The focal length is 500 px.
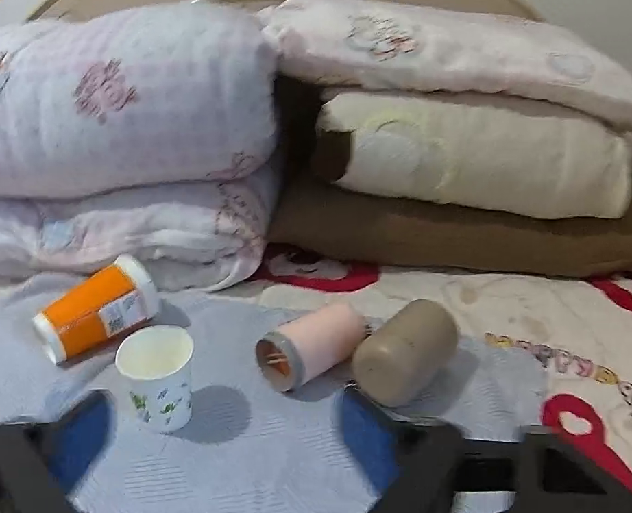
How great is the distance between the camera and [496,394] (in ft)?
1.698

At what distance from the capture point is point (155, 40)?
1.846 ft

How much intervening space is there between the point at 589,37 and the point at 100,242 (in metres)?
1.135

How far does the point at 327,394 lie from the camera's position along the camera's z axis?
0.500 m

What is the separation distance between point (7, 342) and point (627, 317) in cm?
85.9

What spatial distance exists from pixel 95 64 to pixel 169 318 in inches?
12.92

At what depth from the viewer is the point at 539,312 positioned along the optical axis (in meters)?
0.675

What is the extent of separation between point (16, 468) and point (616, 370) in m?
0.694

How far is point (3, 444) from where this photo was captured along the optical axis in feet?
0.237

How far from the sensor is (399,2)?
3.166ft

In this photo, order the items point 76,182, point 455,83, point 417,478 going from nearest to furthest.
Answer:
point 417,478 < point 76,182 < point 455,83

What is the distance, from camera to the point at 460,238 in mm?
727

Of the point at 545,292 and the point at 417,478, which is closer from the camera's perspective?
the point at 417,478

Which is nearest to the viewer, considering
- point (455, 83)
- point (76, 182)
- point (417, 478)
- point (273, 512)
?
point (417, 478)

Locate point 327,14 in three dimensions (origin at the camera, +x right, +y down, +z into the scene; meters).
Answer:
(0.031, -0.369, 0.716)

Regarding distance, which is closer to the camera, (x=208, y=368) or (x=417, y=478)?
(x=417, y=478)

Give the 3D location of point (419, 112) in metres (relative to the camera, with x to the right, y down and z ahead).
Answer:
(0.145, -0.194, 0.667)

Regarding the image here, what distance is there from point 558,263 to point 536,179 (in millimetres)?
144

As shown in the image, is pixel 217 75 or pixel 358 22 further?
pixel 358 22

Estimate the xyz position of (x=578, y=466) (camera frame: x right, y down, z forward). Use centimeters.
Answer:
(5.0, 3.7, 7.9)

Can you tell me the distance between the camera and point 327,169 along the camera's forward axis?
0.708 m

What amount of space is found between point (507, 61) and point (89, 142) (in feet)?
1.870

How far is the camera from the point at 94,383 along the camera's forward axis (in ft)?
1.566
